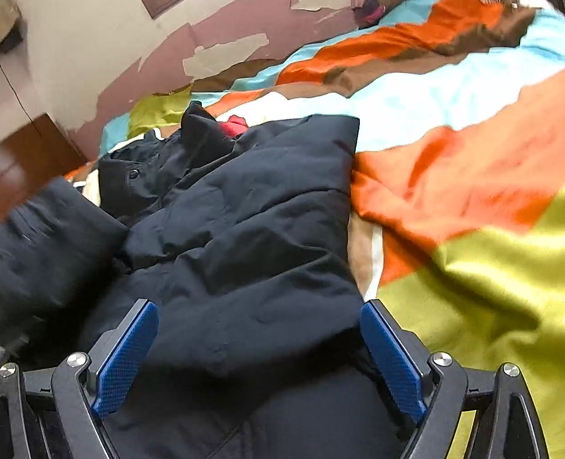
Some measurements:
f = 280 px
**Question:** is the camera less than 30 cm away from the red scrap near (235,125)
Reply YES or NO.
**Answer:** NO

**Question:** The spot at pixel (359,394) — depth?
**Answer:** That's 9.8 cm.

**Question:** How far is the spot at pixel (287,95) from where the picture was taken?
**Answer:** It's 45.5 cm away.

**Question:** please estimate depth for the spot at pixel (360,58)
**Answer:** About 51.7 cm.

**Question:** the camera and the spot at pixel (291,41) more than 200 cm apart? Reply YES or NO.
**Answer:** NO

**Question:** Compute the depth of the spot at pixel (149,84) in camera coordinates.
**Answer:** It's roughly 103.3 cm from the lens.

